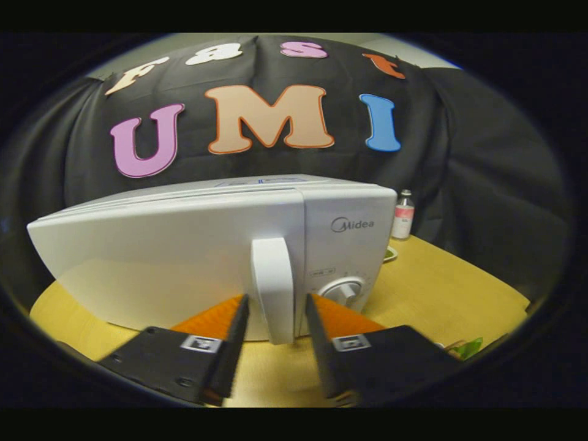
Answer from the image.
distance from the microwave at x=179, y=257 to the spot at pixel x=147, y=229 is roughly 0.031m
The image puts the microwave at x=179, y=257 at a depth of 0.114m.
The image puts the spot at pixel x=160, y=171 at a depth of 0.480m.
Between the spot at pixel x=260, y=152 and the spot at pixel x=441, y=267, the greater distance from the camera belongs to the spot at pixel x=260, y=152.
